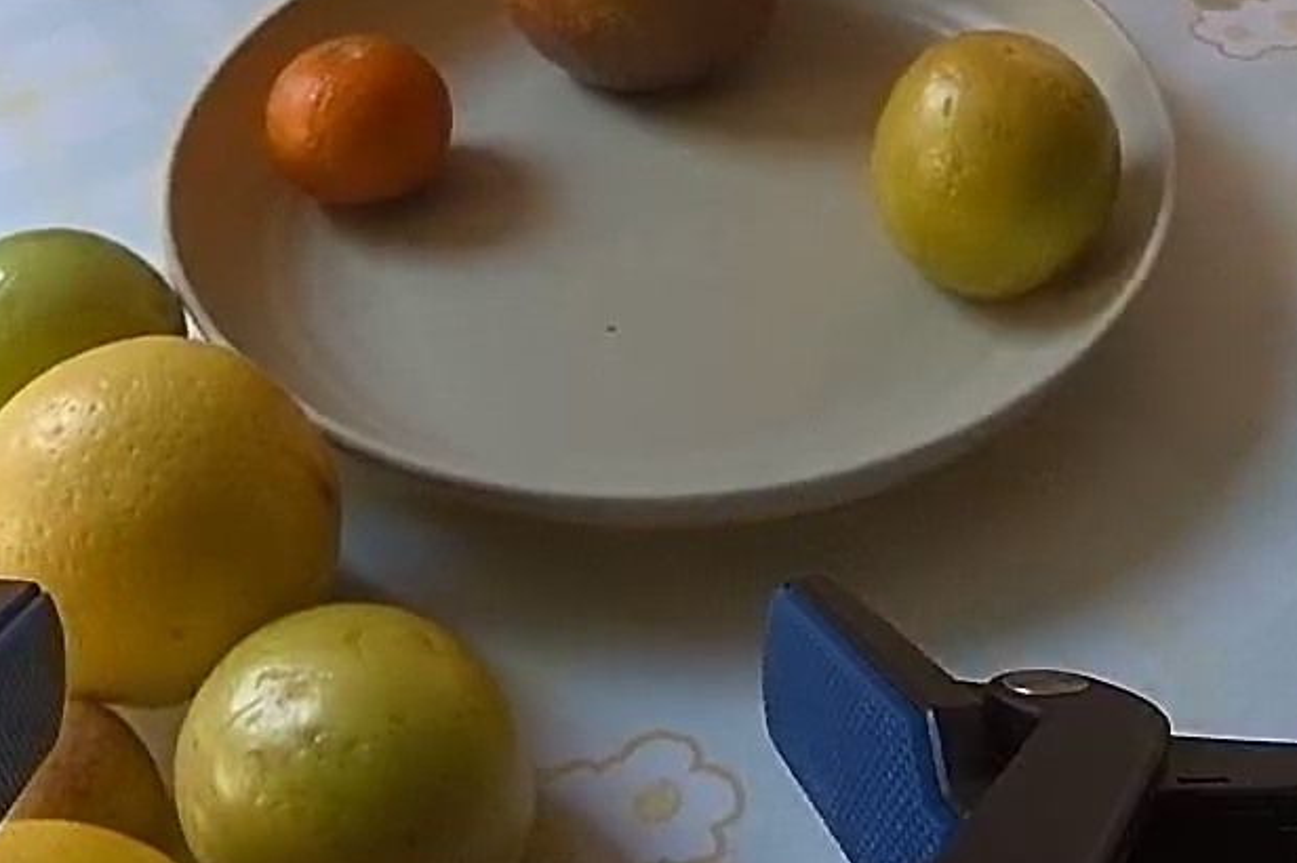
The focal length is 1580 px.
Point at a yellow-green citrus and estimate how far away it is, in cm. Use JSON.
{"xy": [994, 161], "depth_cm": 25.6}
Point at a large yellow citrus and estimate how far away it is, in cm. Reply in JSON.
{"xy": [146, 514], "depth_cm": 21.0}
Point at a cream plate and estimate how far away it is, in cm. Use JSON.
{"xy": [700, 367], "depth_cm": 27.7}
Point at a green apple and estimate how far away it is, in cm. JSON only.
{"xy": [36, 314], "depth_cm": 25.9}
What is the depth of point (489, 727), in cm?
19.3
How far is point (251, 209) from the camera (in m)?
0.315
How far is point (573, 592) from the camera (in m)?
0.247
